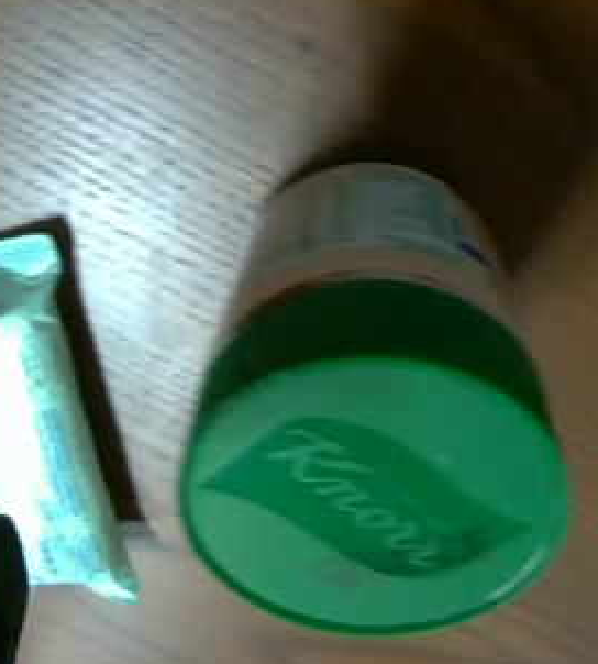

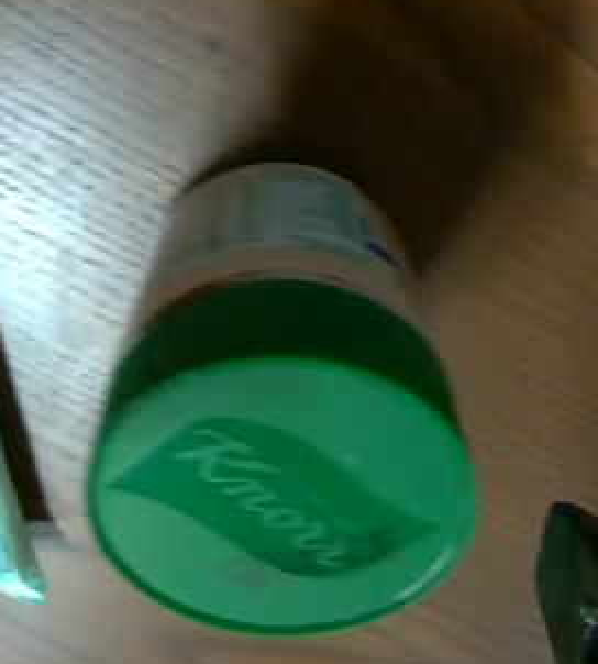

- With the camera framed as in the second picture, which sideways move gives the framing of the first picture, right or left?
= left
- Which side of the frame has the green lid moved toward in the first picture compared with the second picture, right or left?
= right
